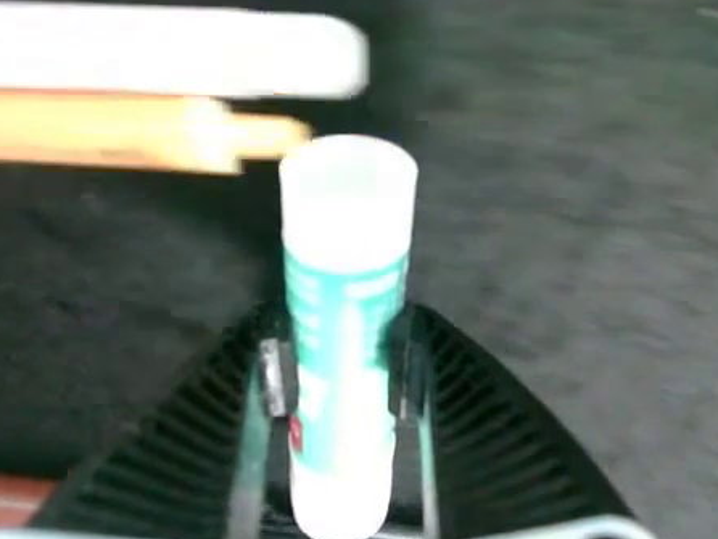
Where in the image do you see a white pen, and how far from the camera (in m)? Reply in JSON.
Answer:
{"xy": [103, 50], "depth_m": 0.121}

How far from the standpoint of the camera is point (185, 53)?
12.0 centimetres

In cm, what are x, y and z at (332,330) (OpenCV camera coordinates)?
(-0.4, 1.0, 12.4)

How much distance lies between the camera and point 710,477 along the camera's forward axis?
6.97 inches

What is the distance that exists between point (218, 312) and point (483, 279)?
5.6 centimetres

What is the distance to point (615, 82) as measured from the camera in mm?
121

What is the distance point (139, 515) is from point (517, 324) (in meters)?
0.090

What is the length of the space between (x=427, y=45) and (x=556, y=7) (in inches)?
0.85

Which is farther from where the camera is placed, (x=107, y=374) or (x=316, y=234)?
(x=107, y=374)

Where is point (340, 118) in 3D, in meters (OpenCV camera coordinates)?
(-0.003, -0.027, 0.128)

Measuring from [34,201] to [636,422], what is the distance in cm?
13.7

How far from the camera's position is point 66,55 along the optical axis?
0.398 ft

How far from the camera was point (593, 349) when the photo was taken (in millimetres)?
156

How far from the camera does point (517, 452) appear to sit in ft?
0.316

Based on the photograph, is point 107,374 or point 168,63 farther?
point 107,374

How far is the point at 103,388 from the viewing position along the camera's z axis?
0.171 m

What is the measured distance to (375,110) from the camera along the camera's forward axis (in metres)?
0.127

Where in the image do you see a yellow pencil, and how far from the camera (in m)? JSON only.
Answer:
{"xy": [55, 131], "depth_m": 0.125}
